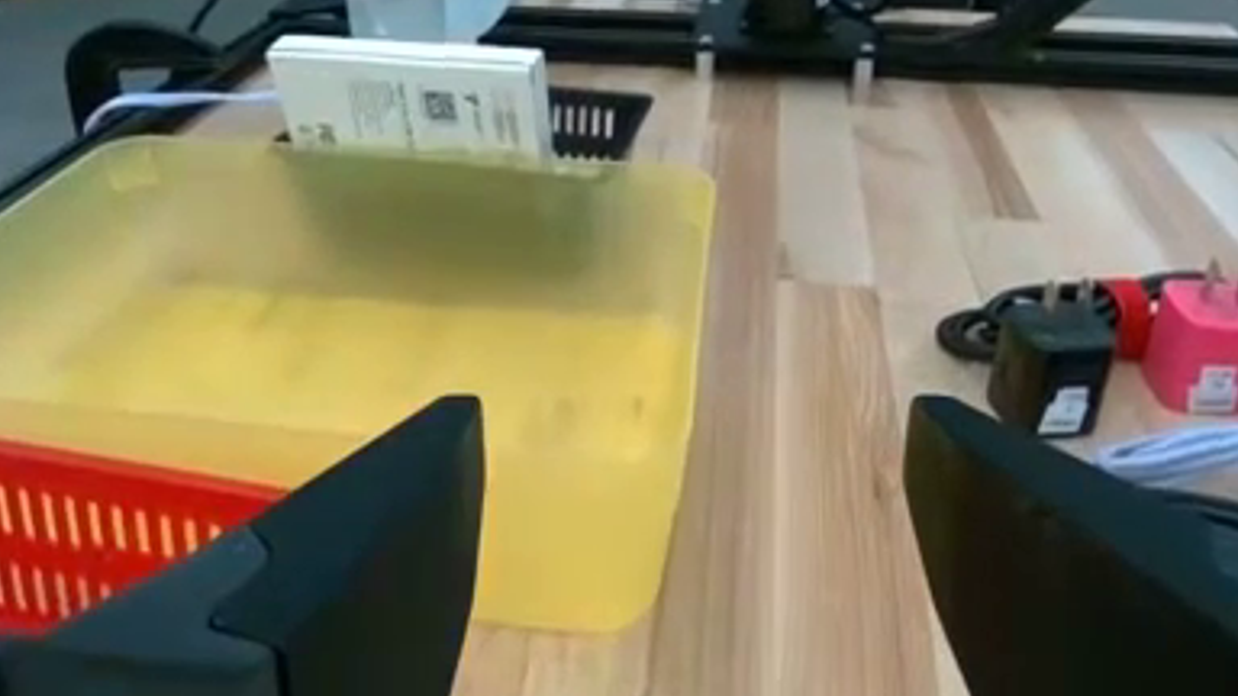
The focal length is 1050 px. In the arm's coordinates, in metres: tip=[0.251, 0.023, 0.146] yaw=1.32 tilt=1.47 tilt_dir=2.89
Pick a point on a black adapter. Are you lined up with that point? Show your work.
Black adapter: pixel (1055, 362)
Spot straight below the gripper: below the picture
Gap right in the picture: about 0.141 m
Gap up in the picture: about 0.215 m
Picture right, in the arm's axes = (cos(yaw), sin(yaw)) = (cos(1.32), sin(1.32)) = (0.248, 0.969)
Picture up, in the arm's axes = (-sin(yaw), cos(yaw)) = (-0.969, 0.248)
Move = gap right * picture right + gap up * picture up = 0.141 * (0.248, 0.969) + 0.215 * (-0.969, 0.248) = (-0.173, 0.190) m
Target = tip + move = (0.251, 0.023) + (-0.173, 0.190) = (0.078, 0.213) m
Length of the move = sqrt((-0.173)^2 + 0.190^2) = 0.257 m
Lined up (within 0.02 m)? 0.257 >= 0.02, so no
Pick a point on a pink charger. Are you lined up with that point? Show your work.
Pink charger: pixel (1213, 346)
Spot straight below the gripper: below the picture
Gap right in the picture: about 0.208 m
Gap up in the picture: about 0.236 m
Picture right, in the arm's axes = (cos(yaw), sin(yaw)) = (cos(1.32), sin(1.32)) = (0.248, 0.969)
Picture up, in the arm's axes = (-sin(yaw), cos(yaw)) = (-0.969, 0.248)
Move = gap right * picture right + gap up * picture up = 0.208 * (0.248, 0.969) + 0.236 * (-0.969, 0.248) = (-0.177, 0.260) m
Target = tip + move = (0.251, 0.023) + (-0.177, 0.260) = (0.074, 0.283) m
Length of the move = sqrt((-0.177)^2 + 0.260^2) = 0.315 m
Lined up (within 0.02 m)? 0.315 >= 0.02, so no
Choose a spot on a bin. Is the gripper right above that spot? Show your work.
Bin: pixel (49, 336)
Spot straight below the gripper: below the picture
Gap right in the picture: about -0.224 m
Gap up in the picture: about 0.255 m
Picture right, in the arm's axes = (cos(yaw), sin(yaw)) = (cos(1.32), sin(1.32)) = (0.248, 0.969)
Picture up, in the arm's axes = (-sin(yaw), cos(yaw)) = (-0.969, 0.248)
Move = gap right * picture right + gap up * picture up = -0.224 * (0.248, 0.969) + 0.255 * (-0.969, 0.248) = (-0.303, -0.154) m
Target = tip + move = (0.251, 0.023) + (-0.303, -0.154) = (-0.052, -0.131) m
Length of the move = sqrt((-0.303)^2 + (-0.154)^2) = 0.340 m
Lined up (within 0.02 m)? 0.340 >= 0.02, so no
